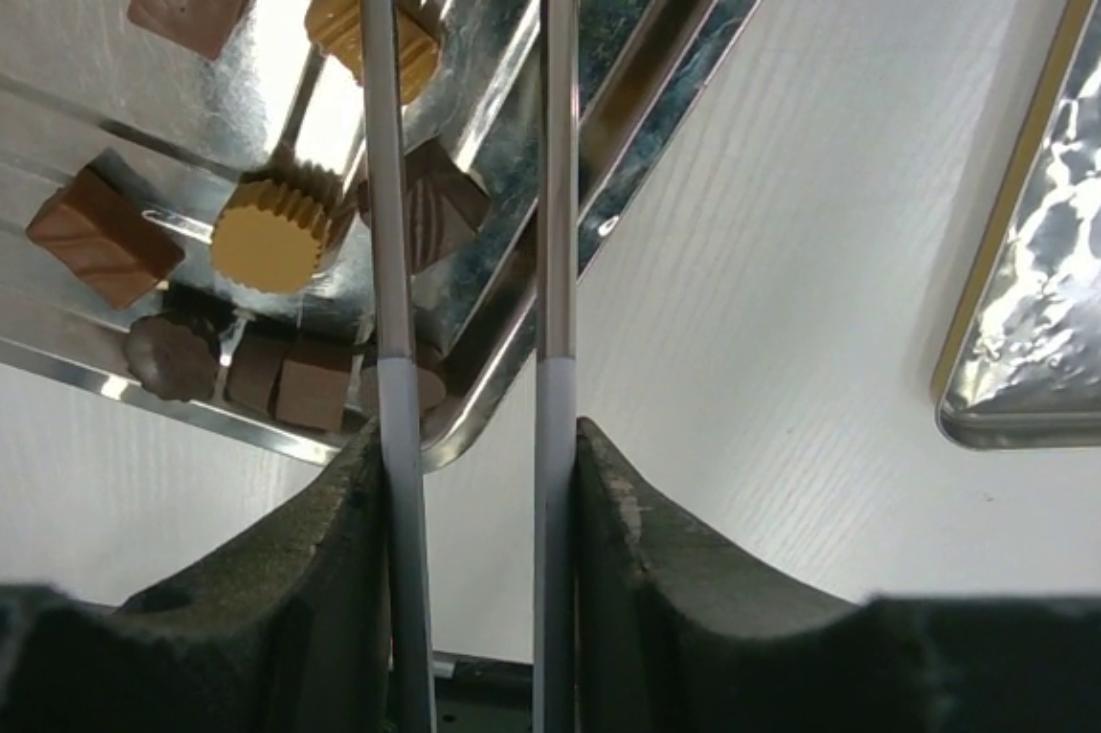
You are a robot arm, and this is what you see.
1. Which way should I slide the crop box to centre the chocolate seen at <112, 245>, left or right?
left
2. Which direction, left or right, would you tug the chocolate seen at <112, 245> to get it farther from the middle of the image?
left
